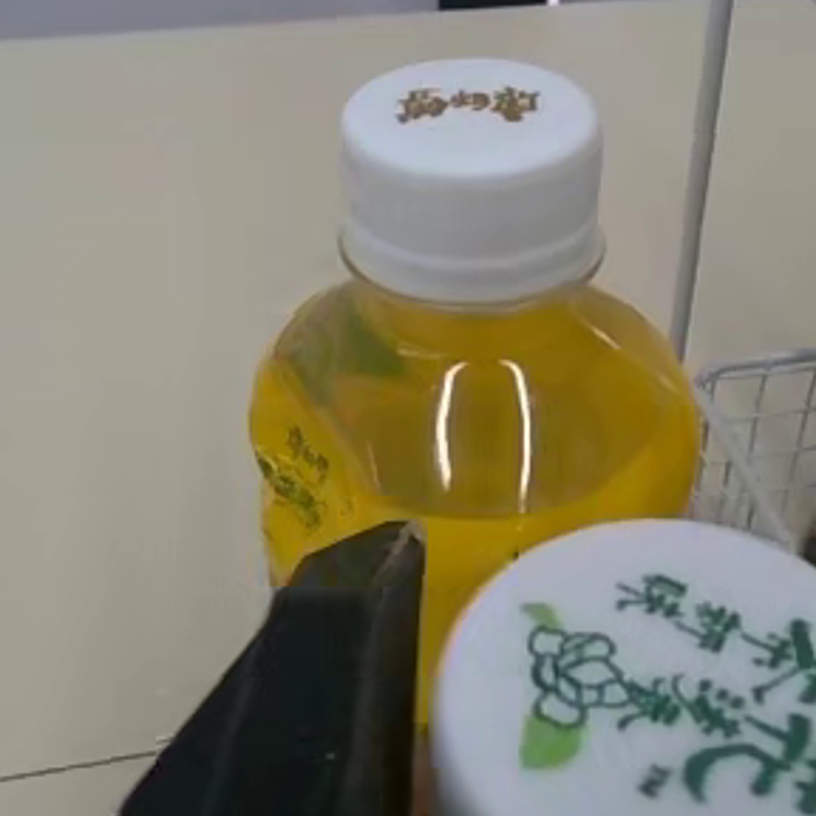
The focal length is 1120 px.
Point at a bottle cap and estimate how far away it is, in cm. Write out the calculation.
Pixel: (471, 154)
Edge pixels: (344, 181), (599, 181)
Size in the image = 599 − 344 = 255 px
Real size ≈ 2.8 cm
Depth = focal length × real size ÷ size in the image = 1120 × 2.8 ÷ 255 = 12.3 cm
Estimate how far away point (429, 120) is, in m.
0.121
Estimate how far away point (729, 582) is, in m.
0.072
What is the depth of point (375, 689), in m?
0.076
